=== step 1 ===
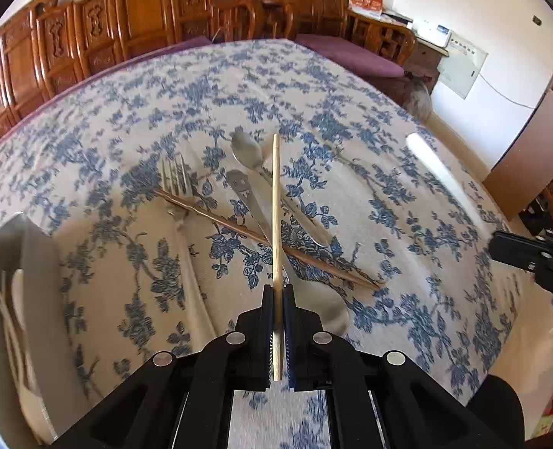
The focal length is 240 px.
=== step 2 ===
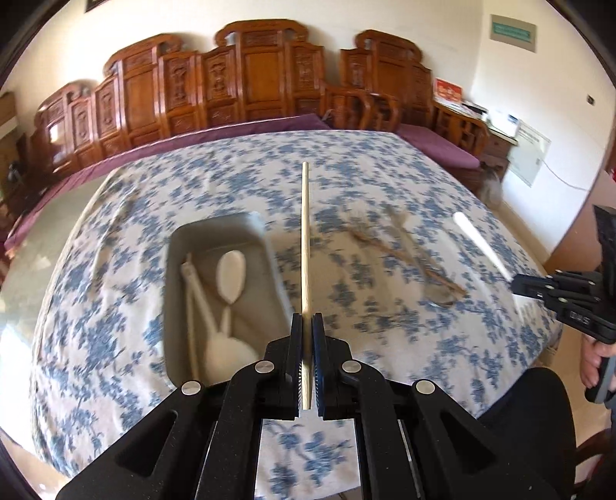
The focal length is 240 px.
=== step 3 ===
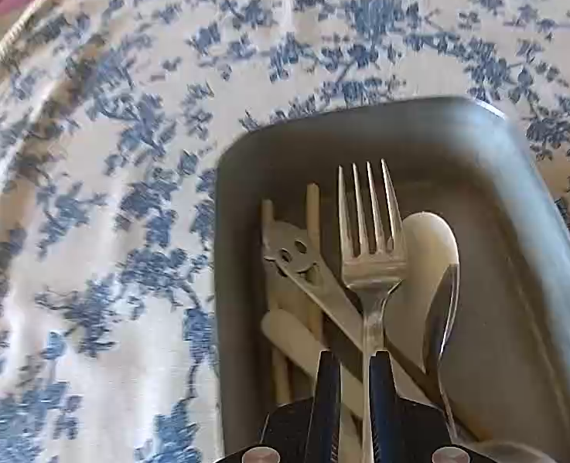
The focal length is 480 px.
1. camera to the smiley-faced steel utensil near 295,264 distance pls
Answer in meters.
0.190
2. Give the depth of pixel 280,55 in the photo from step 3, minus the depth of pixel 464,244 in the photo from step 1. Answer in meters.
0.124
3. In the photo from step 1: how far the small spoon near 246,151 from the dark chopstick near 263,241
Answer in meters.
0.108
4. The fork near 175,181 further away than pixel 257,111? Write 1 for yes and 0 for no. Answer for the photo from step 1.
0
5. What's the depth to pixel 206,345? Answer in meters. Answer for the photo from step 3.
0.204
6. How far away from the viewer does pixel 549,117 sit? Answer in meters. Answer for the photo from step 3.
0.246
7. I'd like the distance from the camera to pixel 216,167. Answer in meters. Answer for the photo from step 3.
0.186
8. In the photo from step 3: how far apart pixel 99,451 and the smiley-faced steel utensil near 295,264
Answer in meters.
0.121
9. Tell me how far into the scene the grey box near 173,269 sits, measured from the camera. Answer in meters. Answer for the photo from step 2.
0.248
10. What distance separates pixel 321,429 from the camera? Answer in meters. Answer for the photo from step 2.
0.180
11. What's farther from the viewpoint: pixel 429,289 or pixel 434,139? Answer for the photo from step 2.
pixel 434,139
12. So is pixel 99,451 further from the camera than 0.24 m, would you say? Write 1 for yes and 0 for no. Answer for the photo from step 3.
0
